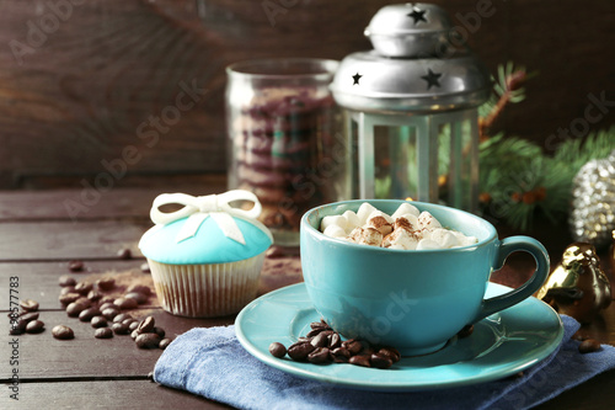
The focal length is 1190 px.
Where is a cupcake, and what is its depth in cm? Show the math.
Pixel: (206, 253)
Endpoints: (183, 315), (229, 191)
Apparent size = √((229 - 183)² + (315 - 191)²) = 132 px
Real size ≈ 7.3 cm
Distance from the camera = focal length × real size / apparent size = 1190 × 7.3 / 132 = 65.8 cm
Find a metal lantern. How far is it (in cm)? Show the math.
Pixel: (412, 108)
Endpoints: (405, 5), (420, 200)
Apparent size = √((420 - 405)² + (200 - 5)²) = 196 px
Real size ≈ 12.0 cm
Distance from the camera = focal length × real size / apparent size = 1190 × 12.0 / 196 = 72.9 cm
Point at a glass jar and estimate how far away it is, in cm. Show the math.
Pixel: (285, 139)
Endpoints: (276, 60), (298, 243)
Apparent size = √((298 - 276)² + (243 - 60)²) = 184 px
Real size ≈ 11.9 cm
Distance from the camera = focal length × real size / apparent size = 1190 × 11.9 / 184 = 77.0 cm
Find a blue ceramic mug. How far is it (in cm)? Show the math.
Pixel: (408, 278)
Endpoints: (305, 281), (546, 276)
Apparent size = √((546 - 305)² + (281 - 276)²) = 241 px
Real size ≈ 11.3 cm
Distance from the camera = focal length × real size / apparent size = 1190 × 11.3 / 241 = 55.8 cm
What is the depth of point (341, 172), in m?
0.802
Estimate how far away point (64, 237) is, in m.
0.796
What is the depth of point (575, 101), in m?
0.917
